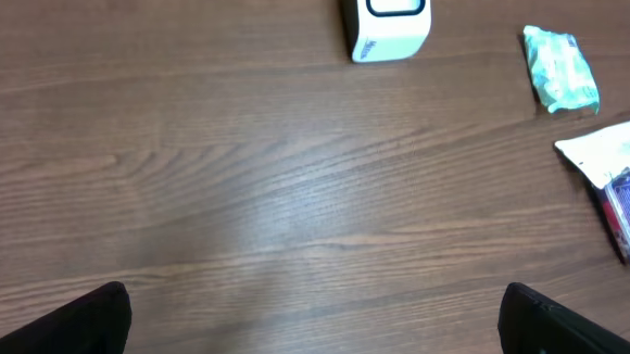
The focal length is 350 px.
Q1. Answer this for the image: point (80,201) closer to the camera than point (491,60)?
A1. Yes

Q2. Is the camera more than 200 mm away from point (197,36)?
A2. Yes

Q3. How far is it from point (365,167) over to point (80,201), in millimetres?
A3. Roughly 312 mm.

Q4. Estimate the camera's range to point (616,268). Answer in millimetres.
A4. Estimated at 466 mm.

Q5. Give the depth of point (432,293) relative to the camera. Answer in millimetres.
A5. It's roughly 412 mm from the lens.

